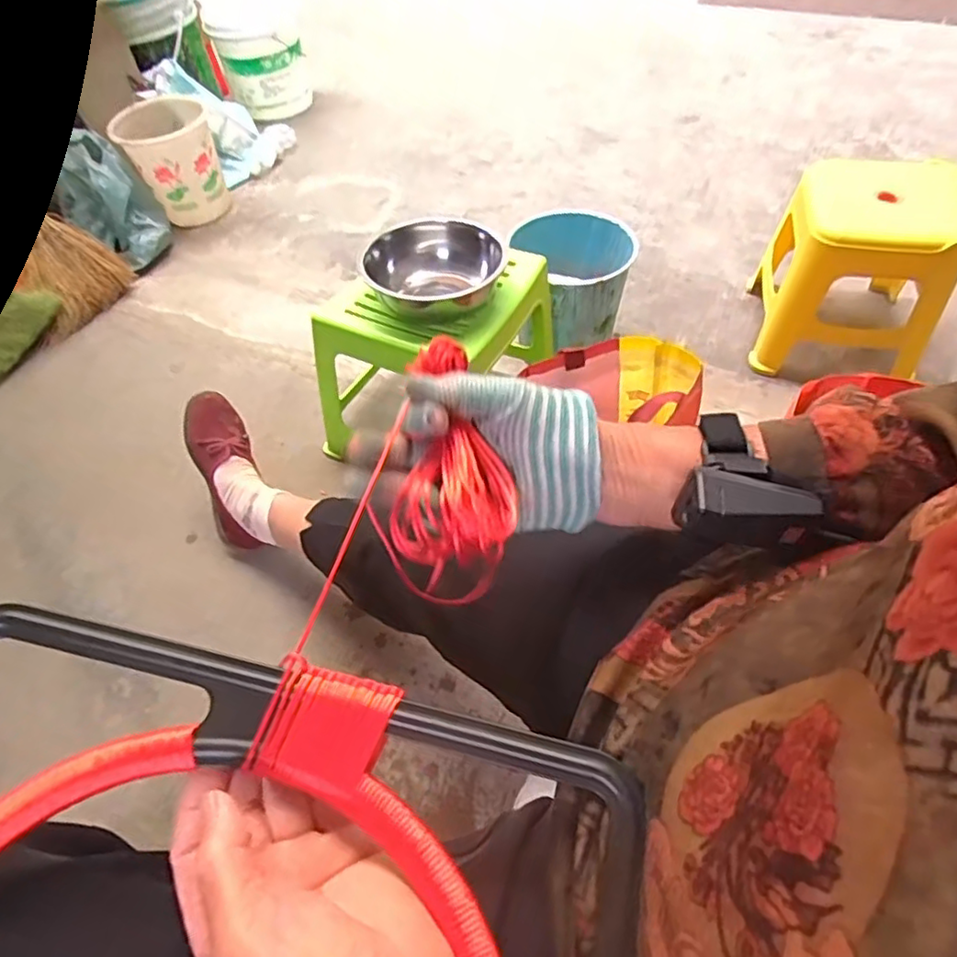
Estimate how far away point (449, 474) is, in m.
0.345
